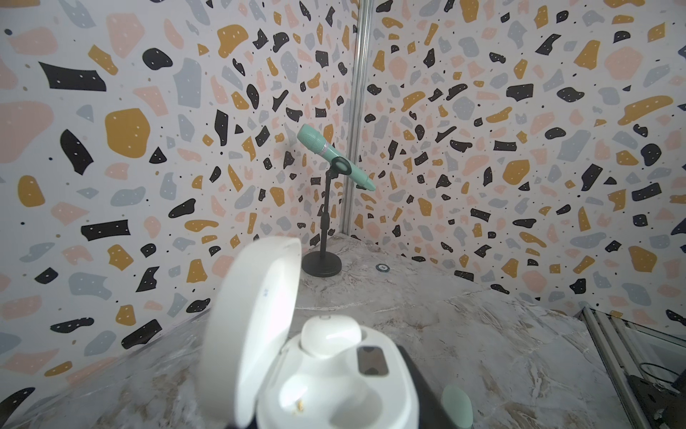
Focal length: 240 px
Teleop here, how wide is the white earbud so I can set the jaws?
1.4 centimeters.
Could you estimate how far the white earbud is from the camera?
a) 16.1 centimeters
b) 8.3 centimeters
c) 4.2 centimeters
b) 8.3 centimeters
